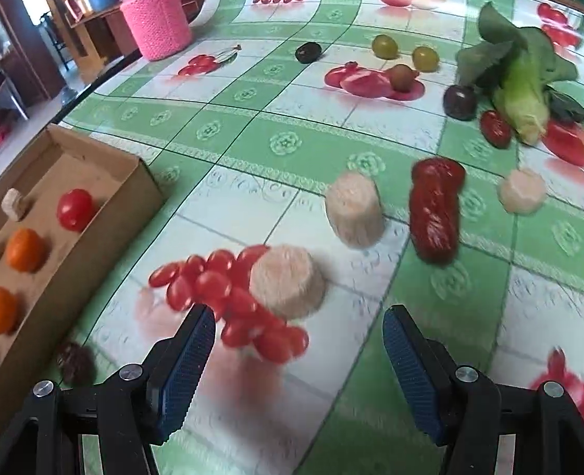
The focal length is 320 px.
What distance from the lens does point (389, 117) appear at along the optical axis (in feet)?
0.69

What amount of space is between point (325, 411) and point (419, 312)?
0.197 feet

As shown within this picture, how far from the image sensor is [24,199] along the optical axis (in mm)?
243

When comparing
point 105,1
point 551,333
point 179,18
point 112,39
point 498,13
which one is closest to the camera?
point 551,333

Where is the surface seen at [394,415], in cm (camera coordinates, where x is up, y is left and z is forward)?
(-7.3, -4.1, 11.2)

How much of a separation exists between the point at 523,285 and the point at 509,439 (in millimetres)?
76

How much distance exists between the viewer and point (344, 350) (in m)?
0.13

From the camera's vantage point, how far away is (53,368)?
14.2cm

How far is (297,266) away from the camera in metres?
0.13

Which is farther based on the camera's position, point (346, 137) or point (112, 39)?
point (112, 39)

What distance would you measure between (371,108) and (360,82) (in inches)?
1.63

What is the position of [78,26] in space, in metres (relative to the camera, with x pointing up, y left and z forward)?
(1.296, 1.342, 1.335)

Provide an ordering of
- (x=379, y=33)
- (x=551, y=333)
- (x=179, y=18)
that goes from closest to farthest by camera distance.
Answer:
(x=551, y=333), (x=379, y=33), (x=179, y=18)

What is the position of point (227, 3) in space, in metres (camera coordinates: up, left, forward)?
(0.378, 0.107, 0.413)

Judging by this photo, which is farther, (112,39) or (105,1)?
(112,39)

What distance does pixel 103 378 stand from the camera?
0.452ft

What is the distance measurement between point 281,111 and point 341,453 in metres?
0.22

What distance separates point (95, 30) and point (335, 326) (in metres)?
2.20

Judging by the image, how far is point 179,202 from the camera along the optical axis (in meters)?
0.20

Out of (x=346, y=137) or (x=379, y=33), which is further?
(x=379, y=33)

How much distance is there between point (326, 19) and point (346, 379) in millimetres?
394

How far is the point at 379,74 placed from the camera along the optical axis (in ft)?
0.81

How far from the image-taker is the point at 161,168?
219mm
